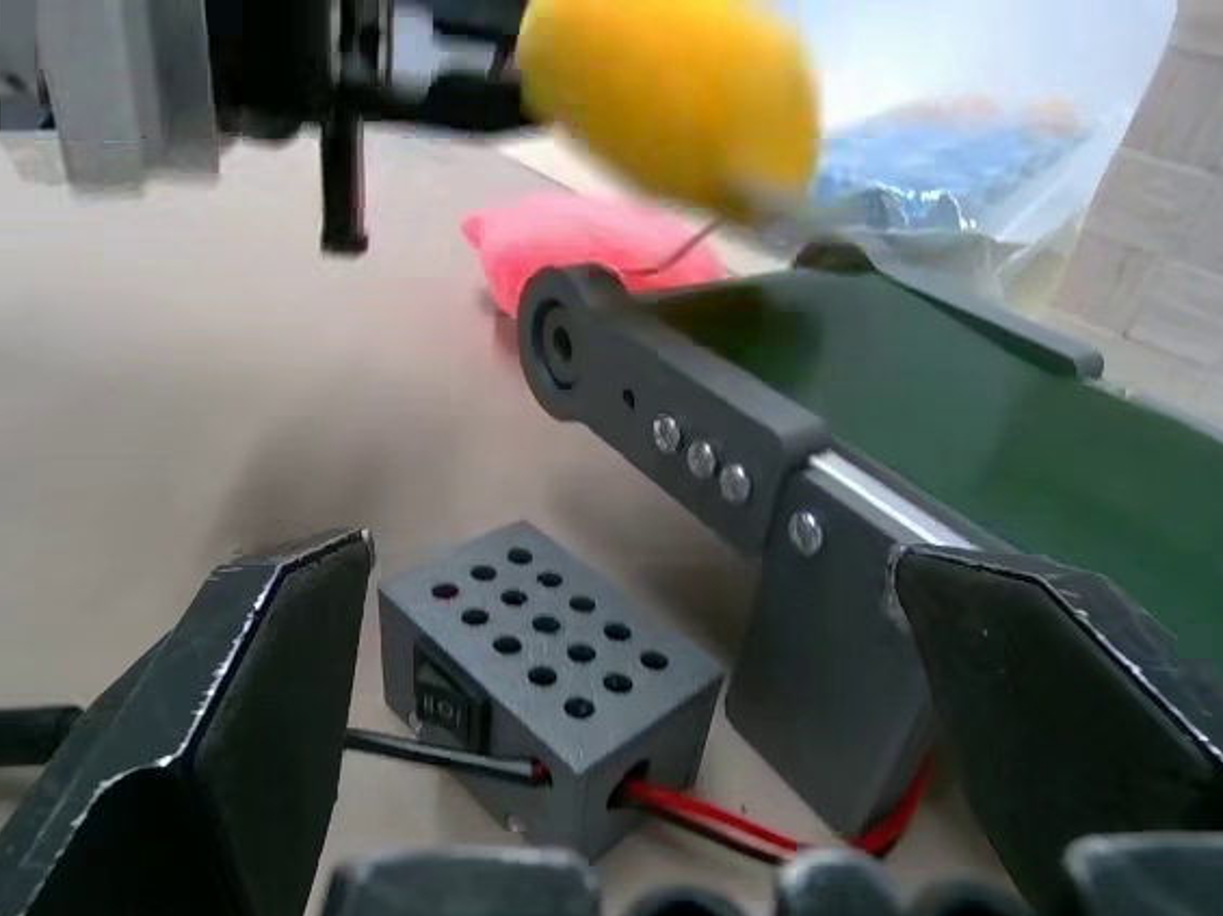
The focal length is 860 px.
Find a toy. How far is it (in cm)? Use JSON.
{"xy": [669, 98], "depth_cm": 18.6}
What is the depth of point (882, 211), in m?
0.45
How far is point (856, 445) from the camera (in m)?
0.18
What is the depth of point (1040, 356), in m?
0.23
